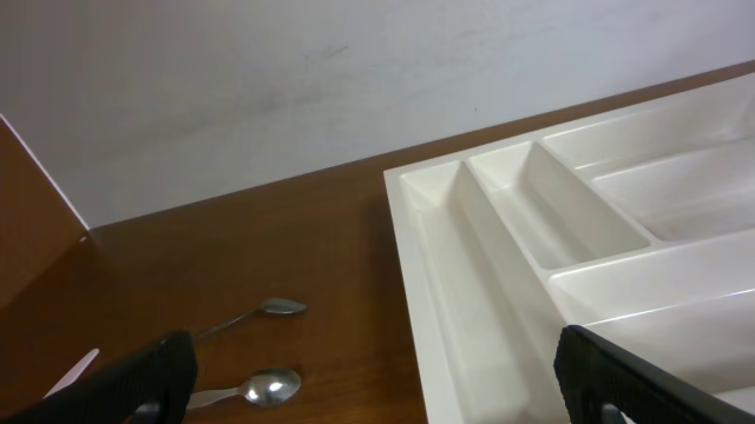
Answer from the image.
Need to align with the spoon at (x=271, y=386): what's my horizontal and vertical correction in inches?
3.1 inches to the left, 6.6 inches down

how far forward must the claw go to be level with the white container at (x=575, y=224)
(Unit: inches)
9.6 inches

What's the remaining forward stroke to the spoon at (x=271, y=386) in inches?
4.9 inches

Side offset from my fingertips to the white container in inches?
7.2 inches to the right

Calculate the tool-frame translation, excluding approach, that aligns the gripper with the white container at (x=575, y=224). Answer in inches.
7.2 inches to the right, 3.7 inches down

